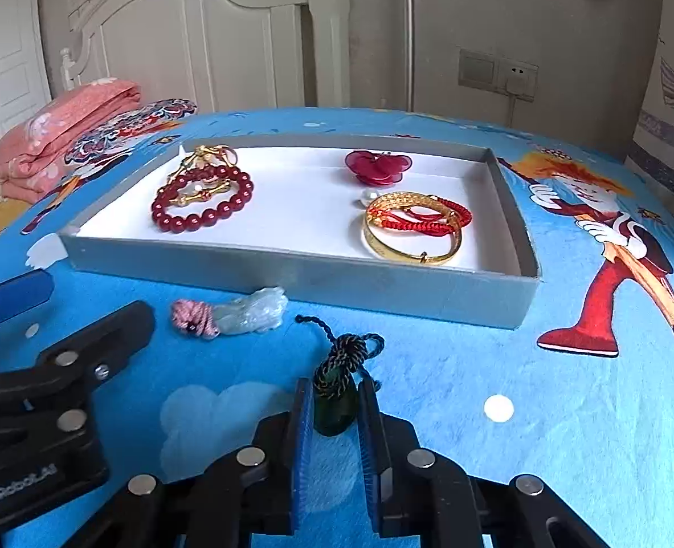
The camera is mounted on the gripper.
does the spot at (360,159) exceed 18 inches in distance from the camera no
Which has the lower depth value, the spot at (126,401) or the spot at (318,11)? the spot at (126,401)
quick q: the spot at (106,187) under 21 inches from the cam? yes
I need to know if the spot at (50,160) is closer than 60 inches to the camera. yes
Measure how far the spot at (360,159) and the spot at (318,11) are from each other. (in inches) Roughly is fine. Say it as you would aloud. twenty-five inches
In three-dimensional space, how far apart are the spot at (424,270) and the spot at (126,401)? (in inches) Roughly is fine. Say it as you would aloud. six inches
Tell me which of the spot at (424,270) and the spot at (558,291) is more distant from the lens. the spot at (558,291)
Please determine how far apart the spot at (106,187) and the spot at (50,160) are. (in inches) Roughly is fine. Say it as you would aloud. thirty-two inches
